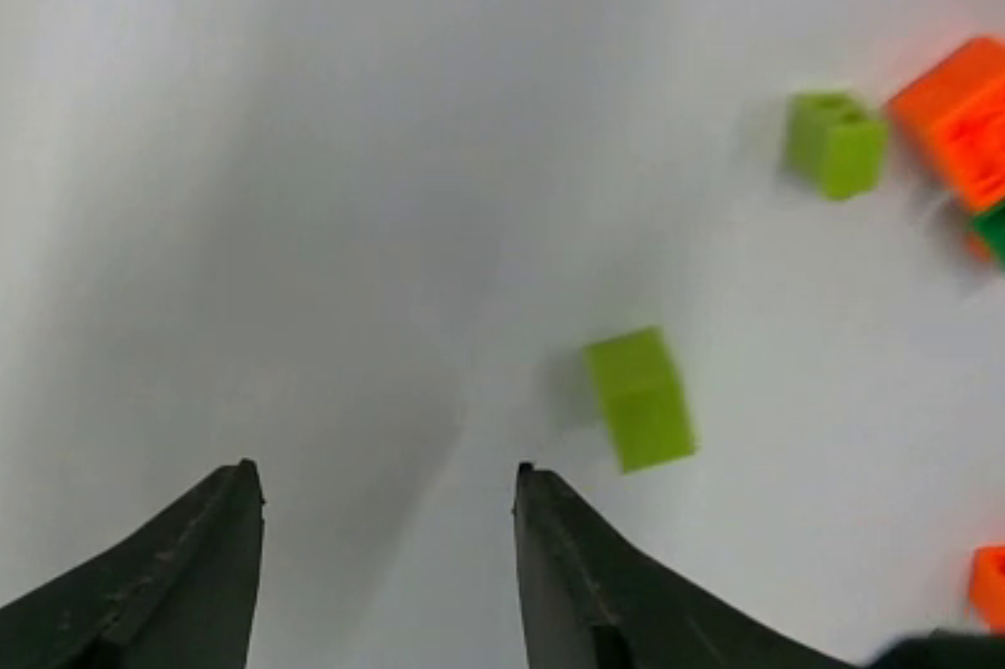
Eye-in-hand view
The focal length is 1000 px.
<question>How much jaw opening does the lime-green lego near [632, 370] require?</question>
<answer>about 0.5 in</answer>
